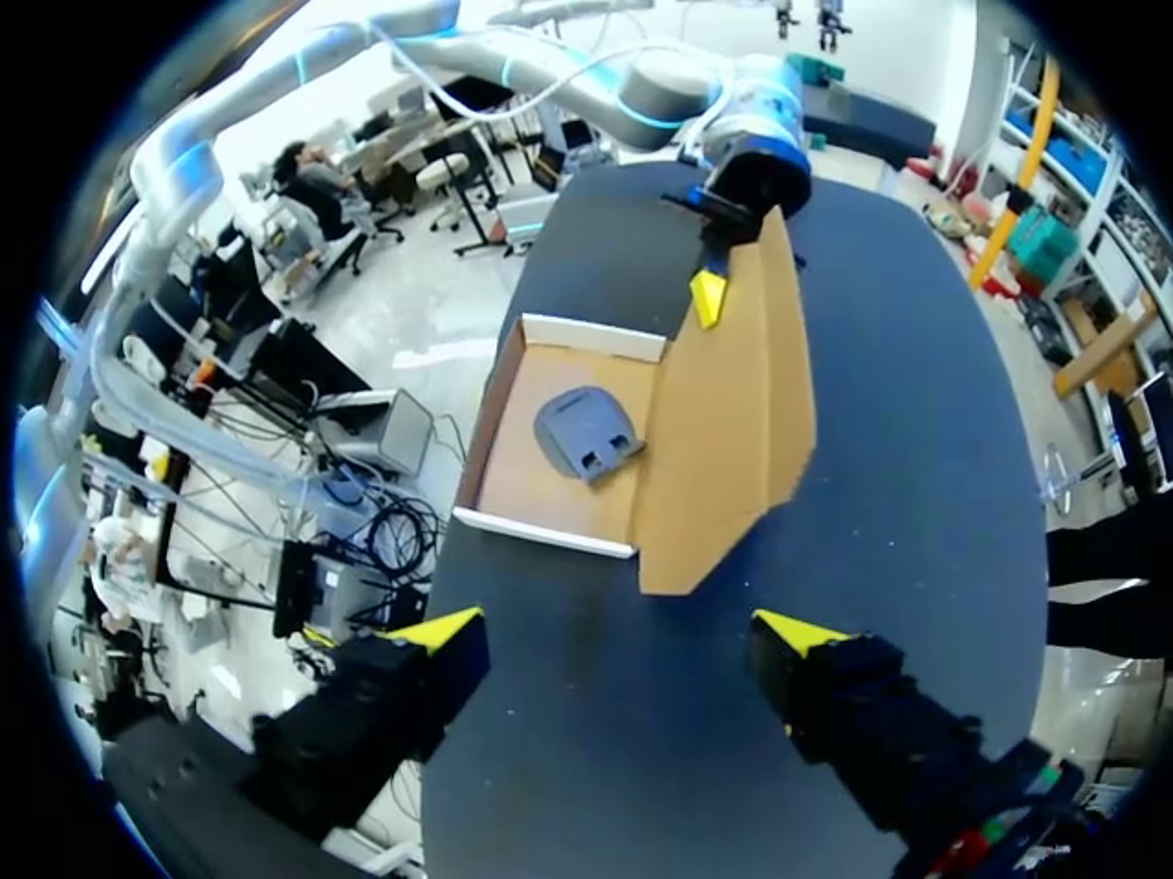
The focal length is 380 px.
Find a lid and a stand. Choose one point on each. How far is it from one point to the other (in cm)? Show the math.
Lid: pixel (734, 412), depth ≈ 18.7 cm
Stand: pixel (587, 434), depth ≈ 33.6 cm
Difference across the image ≈ 8.4 cm
Depth difference = 33.6 − 18.7 = 14.9 cm
Total distance = √(difference across the image² + depth difference²) = √(8.4² + 14.9²) = 17.1 cm
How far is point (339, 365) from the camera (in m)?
1.261
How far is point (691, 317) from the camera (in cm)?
31.4
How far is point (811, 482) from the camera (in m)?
0.312
